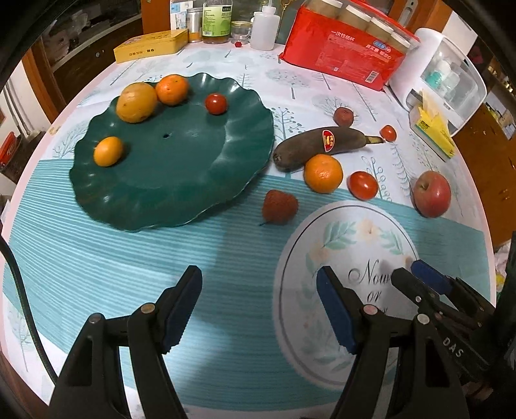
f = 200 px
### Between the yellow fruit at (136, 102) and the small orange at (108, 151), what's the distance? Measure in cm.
7.0 cm.

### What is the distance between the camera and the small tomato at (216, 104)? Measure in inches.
8.1 in.

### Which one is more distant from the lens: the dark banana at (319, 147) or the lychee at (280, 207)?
The dark banana.

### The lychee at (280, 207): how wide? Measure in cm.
2.9 cm.

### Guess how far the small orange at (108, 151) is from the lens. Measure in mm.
155 mm.

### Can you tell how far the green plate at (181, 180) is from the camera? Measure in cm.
17.9 cm.

